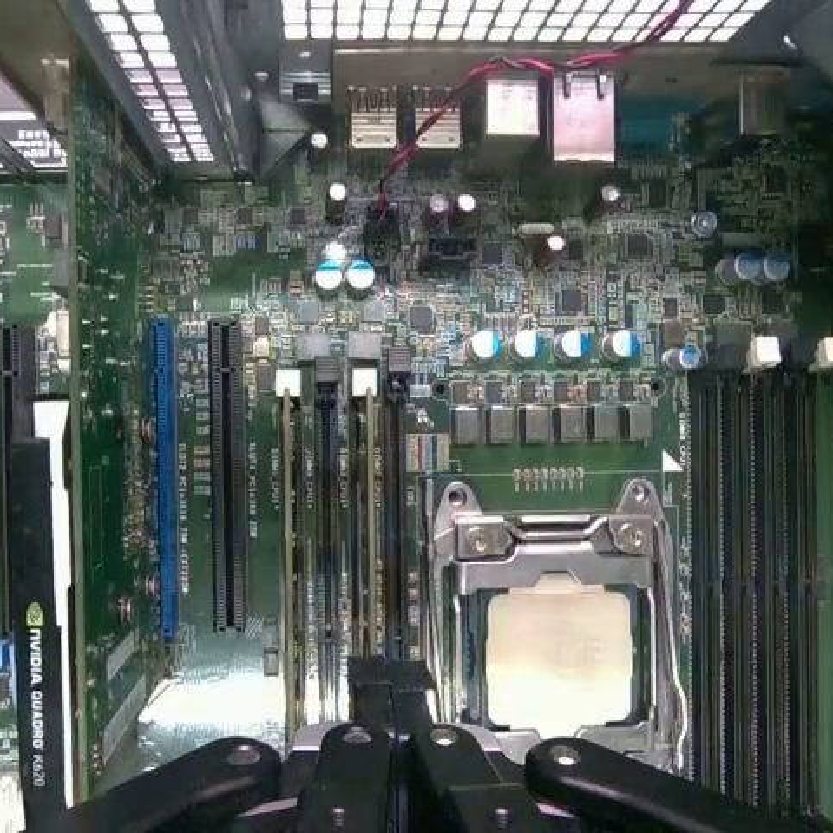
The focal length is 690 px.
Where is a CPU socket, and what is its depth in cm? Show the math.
Location: (554, 644)
Edges: (430, 626), (675, 624)
Span in pixels = √((675 - 430)² + (626 - 624)²) = 245 px
True span ≈ 7.4 cm
Depth = focal length × true span / span in pixels = 690 × 7.4 / 245 = 20.8 cm
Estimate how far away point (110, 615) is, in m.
0.149
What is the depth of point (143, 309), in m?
0.180
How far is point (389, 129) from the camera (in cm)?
19.0
